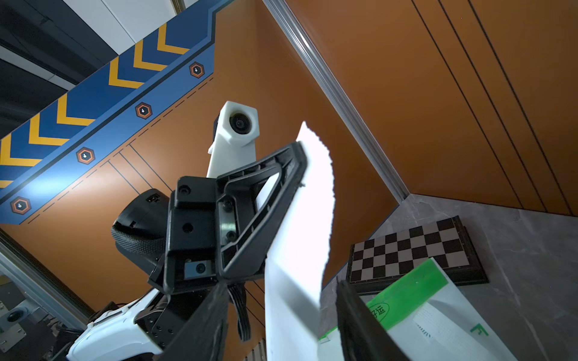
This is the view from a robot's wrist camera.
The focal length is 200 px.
Relative to the point at (337,75), the point at (399,195) is further back by 10.8 cm.
Measured from the camera, the point at (285,134) is 70.8 cm away.
The point at (50,262) appears at a camera distance of 56.2 cm.
From the camera's viewpoint, the farther of the point at (160,174) and the point at (109,326) is the point at (160,174).
